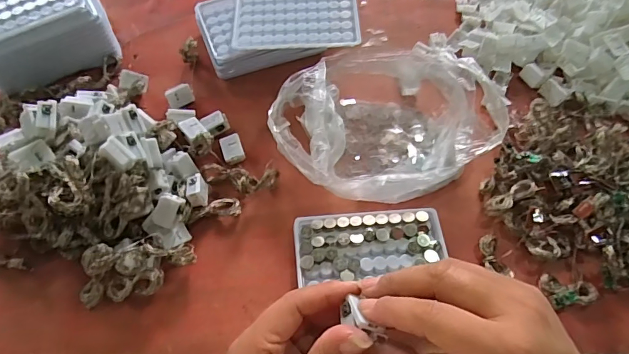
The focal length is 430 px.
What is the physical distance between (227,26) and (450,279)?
35.4 centimetres

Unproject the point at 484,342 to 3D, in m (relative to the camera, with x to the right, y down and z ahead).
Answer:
(0.081, 0.079, 0.207)

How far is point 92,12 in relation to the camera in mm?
434

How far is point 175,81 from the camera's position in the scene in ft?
1.551

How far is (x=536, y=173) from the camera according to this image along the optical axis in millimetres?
422

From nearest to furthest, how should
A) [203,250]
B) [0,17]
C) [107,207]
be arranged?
[107,207]
[203,250]
[0,17]

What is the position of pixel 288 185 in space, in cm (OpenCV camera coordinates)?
(-2.4, 0.8, 41.0)

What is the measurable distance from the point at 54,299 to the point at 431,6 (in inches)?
20.37

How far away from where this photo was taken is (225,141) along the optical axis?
0.421m

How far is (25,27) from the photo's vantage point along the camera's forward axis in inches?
16.24

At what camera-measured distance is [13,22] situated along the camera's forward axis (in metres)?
0.414

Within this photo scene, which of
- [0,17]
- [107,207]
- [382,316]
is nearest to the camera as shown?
[382,316]

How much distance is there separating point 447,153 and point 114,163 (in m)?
0.290

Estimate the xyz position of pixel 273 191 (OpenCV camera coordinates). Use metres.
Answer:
(-0.039, 0.014, 0.412)

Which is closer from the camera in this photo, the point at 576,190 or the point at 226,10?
the point at 576,190

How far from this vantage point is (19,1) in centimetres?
42.6

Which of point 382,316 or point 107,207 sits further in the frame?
point 107,207

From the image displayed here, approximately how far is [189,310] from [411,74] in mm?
322

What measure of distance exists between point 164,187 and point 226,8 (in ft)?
0.707

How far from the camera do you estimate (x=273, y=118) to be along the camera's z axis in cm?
41.1

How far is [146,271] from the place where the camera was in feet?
1.127

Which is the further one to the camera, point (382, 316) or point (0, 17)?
point (0, 17)

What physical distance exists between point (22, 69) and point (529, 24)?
1.809 feet
